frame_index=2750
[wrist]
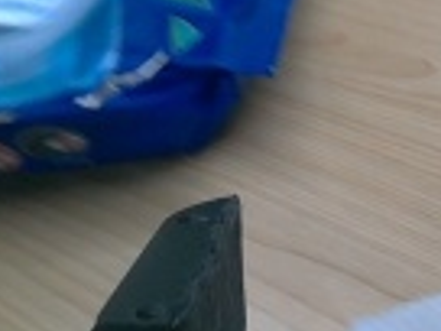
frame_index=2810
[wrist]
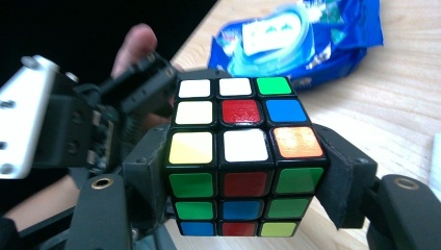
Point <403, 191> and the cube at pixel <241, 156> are 0.05 meters apart.
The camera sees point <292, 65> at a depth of 0.25 meters.
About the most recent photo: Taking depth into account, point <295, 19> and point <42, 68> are 0.24 meters apart.
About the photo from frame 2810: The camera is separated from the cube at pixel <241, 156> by 0.08 meters.
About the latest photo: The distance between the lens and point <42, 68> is 0.11 meters.
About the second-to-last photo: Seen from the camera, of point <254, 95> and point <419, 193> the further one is point <254, 95>.
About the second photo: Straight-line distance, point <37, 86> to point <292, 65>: 0.22 meters.
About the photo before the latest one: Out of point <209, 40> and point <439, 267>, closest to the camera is point <439, 267>.
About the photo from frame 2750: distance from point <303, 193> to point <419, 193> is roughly 0.04 meters
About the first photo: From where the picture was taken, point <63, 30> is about 0.26 meters away.
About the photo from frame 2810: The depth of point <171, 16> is 0.82 meters.
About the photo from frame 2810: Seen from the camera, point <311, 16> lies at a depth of 0.25 meters.
